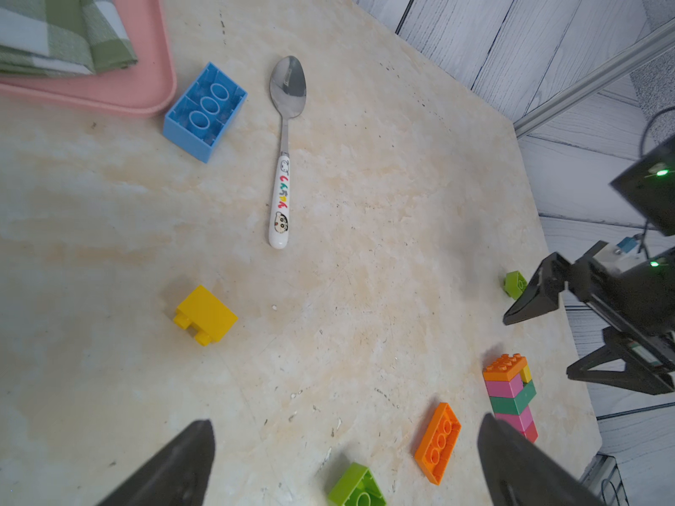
Query: how much distance between gripper fingers and the pink tray @ [135, 92]
Result: ~24.0 cm
Query: how much distance between gripper fingers and the oblong orange studded plastic brick @ [436, 447]
Result: ~23.1 cm
Query: how much distance between gripper fingers and the spoon @ [287, 85]
Result: ~28.0 cm
